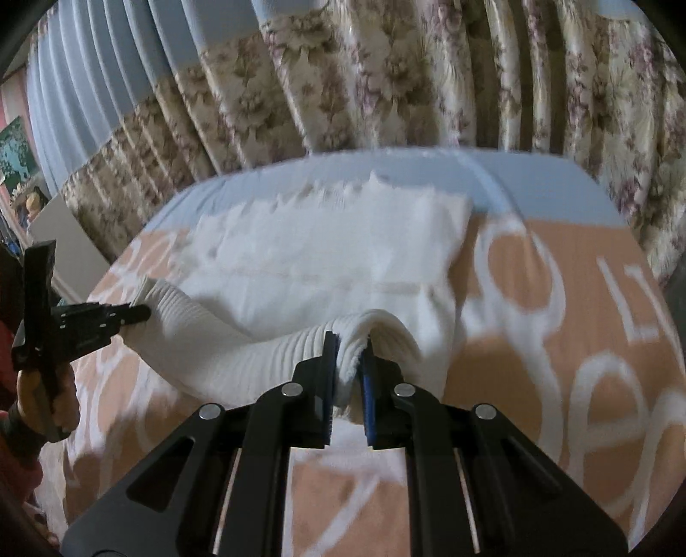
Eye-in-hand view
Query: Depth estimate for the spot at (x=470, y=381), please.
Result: 16.5 cm.
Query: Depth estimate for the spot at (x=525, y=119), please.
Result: 44.7 cm.
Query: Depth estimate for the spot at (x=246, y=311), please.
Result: 26.3 cm.
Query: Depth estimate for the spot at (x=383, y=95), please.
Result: 52.6 cm.
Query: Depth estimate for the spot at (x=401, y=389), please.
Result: 7.6 cm.
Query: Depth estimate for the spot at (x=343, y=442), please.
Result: 15.1 cm.
